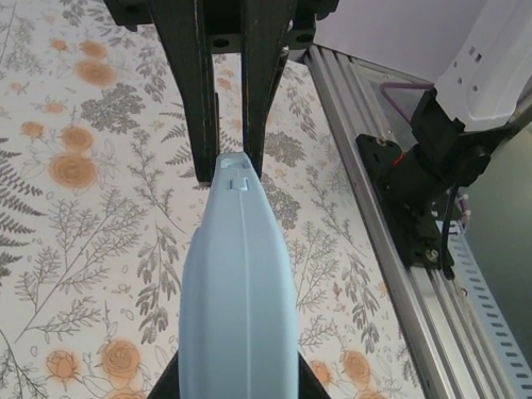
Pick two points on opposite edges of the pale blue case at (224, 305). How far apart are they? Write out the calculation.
Actual size ≈ 1.8 cm
Endpoints: (181, 305), (295, 305)
Size in pixels = 295 - 181 = 114 px
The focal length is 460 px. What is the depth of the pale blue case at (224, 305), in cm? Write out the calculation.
Depth = focal length × actual size / size in pixels = 460 × 1.8 / 114 = 7.3 cm
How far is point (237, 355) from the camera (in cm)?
6.6
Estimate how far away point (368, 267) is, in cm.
48.2
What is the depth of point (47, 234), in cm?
36.2
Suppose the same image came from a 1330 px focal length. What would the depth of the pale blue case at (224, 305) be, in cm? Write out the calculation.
Depth = focal length × actual size / size in pixels = 1330 × 1.8 / 114 = 21.0 cm
